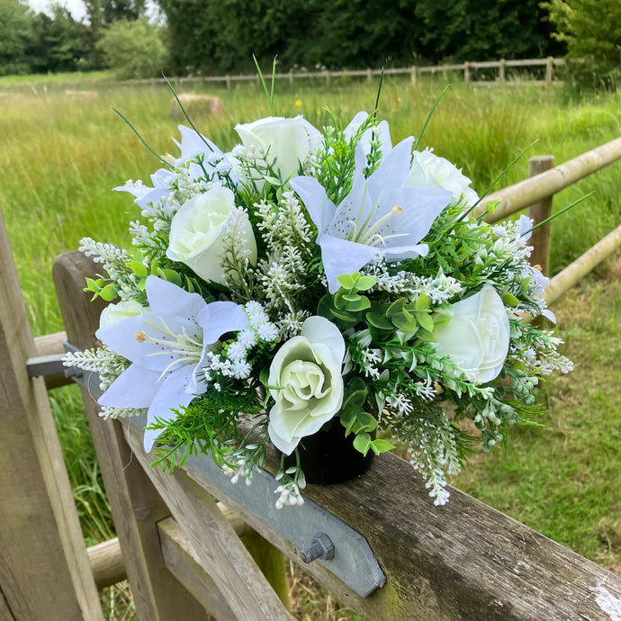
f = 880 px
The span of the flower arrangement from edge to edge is 32.1 cm.
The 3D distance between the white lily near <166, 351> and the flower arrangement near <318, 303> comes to 11.4 cm.
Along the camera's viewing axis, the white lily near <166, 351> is 62.5 cm out.
